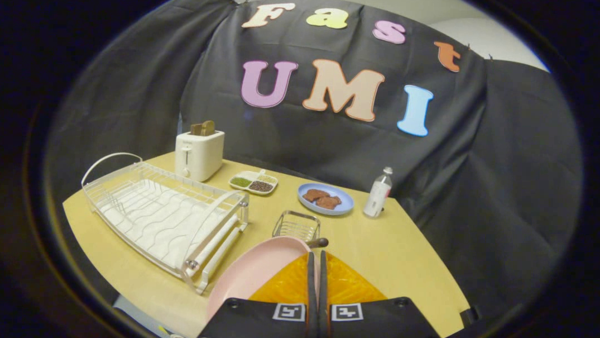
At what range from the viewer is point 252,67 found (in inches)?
31.79

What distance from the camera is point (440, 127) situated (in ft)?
2.22

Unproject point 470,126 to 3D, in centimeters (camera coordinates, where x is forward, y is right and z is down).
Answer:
(61.7, 87.6, -29.0)

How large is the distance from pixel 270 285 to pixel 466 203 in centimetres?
102.3

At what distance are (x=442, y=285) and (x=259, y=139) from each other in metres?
0.99

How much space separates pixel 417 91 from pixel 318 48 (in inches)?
21.08

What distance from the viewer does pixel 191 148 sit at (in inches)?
20.65

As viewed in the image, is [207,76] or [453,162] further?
[207,76]

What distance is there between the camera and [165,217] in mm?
347

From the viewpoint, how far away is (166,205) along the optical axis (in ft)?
1.28

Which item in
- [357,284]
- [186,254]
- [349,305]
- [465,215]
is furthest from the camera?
[465,215]

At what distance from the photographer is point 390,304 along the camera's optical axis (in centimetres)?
5.1

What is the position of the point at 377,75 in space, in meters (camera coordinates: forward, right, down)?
(0.700, 0.341, -0.514)

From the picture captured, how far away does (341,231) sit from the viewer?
1.551 feet

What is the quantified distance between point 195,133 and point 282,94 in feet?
1.50

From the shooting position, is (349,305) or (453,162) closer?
(349,305)

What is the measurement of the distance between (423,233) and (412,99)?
84.6 cm

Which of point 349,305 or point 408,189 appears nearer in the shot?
point 349,305

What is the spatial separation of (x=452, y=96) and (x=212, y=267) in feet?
3.91

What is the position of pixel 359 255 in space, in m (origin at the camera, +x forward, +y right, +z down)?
(0.383, 0.141, 0.240)

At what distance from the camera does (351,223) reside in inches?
20.40

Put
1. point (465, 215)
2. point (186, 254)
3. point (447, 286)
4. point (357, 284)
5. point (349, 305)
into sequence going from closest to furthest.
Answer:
point (349, 305)
point (357, 284)
point (186, 254)
point (447, 286)
point (465, 215)

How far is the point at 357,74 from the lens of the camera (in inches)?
28.27
